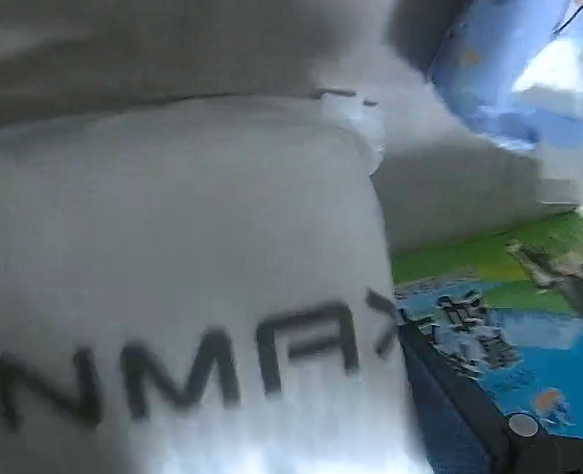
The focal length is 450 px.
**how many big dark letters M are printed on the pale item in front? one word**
One

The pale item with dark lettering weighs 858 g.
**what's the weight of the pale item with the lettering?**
It weighs 858 g.

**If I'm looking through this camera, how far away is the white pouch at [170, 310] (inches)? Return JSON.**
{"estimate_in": 3.1}

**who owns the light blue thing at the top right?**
Can't tell who owns it from the photo.

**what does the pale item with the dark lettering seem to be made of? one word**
Fabric

